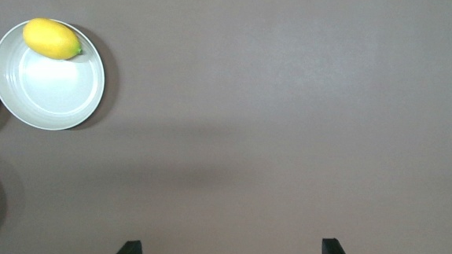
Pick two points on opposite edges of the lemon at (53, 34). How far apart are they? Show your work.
Actual size ≈ 5.9 cm
Opposite edges: (45, 55), (59, 23)
Size in pixels = √((59 - 45)² + (55 - 23)²) = 35 px
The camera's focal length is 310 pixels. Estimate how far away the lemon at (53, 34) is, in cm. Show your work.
Distance = focal length × actual size / size in pixels = 310 × 5.9 / 35 = 52.3 cm
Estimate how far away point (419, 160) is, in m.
0.594
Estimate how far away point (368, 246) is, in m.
0.618
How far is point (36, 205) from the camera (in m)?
0.601
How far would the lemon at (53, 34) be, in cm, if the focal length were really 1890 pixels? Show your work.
Distance = focal length × actual size / size in pixels = 1890 × 5.9 / 35 = 318.6 cm
